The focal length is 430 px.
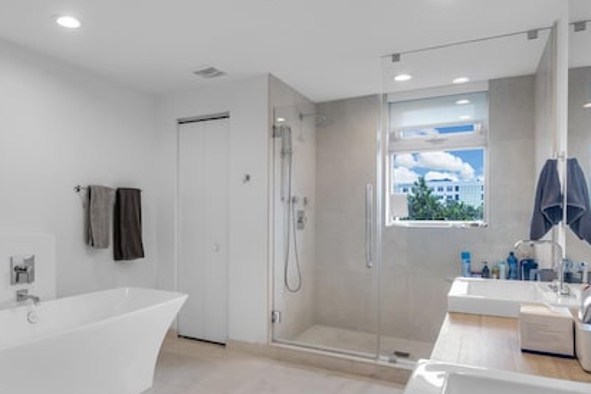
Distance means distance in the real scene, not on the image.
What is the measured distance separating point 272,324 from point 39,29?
3014 mm

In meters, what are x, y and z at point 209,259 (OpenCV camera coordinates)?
(-0.88, 0.63, 4.16)

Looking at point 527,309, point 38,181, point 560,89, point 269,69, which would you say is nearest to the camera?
point 527,309

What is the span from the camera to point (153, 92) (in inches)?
170

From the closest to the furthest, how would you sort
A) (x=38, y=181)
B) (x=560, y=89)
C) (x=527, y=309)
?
(x=527, y=309) → (x=560, y=89) → (x=38, y=181)

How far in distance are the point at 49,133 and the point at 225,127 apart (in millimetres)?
1584

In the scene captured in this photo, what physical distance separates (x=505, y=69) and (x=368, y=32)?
1.19 meters

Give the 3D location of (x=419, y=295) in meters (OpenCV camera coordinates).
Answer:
(1.05, 0.87, 3.90)

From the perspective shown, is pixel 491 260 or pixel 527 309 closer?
pixel 527 309

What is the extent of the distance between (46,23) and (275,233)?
246cm

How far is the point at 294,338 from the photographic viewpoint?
4.08m

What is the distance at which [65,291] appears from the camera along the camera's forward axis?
3304 mm

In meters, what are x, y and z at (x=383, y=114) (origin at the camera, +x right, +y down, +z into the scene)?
(0.74, -0.72, 3.97)

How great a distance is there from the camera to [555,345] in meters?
1.59

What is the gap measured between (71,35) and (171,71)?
96 centimetres

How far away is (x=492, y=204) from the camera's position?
361 centimetres

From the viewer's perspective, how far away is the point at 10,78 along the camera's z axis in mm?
2917

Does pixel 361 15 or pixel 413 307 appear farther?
pixel 413 307

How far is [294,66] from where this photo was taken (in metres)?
3.74

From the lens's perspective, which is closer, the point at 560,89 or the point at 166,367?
the point at 560,89

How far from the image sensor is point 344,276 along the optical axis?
4309mm

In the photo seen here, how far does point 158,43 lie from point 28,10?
2.90ft

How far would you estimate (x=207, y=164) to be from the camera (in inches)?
165
